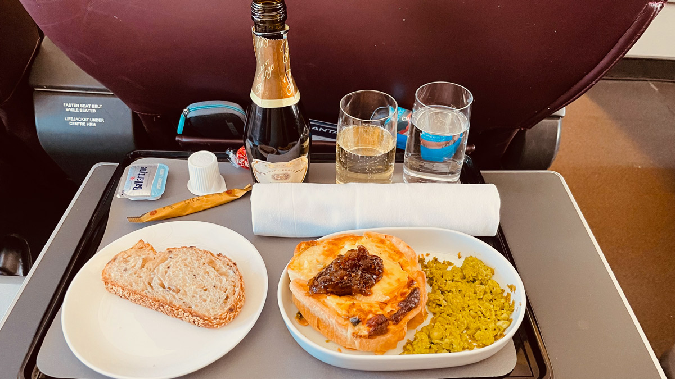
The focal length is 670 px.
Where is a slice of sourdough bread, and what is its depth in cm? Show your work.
Position in the image: (178, 283)
Edges: (105, 267), (244, 297)
Apparent size = sqrt((244 - 105)^2 + (297 - 267)^2) = 142 px
Real size: about 10.8 cm
Distance from the camera = focal length * real size / apparent size = 670 * 10.8 / 142 = 51.0 cm
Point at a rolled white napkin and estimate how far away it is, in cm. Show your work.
Position in the image: (372, 207)
Edges: (251, 209), (498, 207)
Apparent size = sqrt((498 - 251)^2 + (209 - 207)^2) = 247 px
Real size: about 20.6 cm
Distance from the camera = focal length * real size / apparent size = 670 * 20.6 / 247 = 55.9 cm
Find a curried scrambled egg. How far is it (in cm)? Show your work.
Position in the image: (461, 307)
Edges: (423, 353), (489, 267)
Apparent size = sqrt((489 - 423)^2 + (353 - 267)^2) = 108 px
Real size: about 8.1 cm
Distance from the camera = focal length * real size / apparent size = 670 * 8.1 / 108 = 50.2 cm
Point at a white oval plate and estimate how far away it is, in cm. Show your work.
Position in the image: (392, 359)
Edges: (297, 342), (514, 270)
Apparent size = sqrt((514 - 297)^2 + (342 - 270)^2) = 229 px
Real size: about 16.6 cm
Distance from the camera = focal length * real size / apparent size = 670 * 16.6 / 229 = 48.6 cm
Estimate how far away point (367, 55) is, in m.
0.596
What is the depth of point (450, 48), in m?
0.585
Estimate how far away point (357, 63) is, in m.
0.606
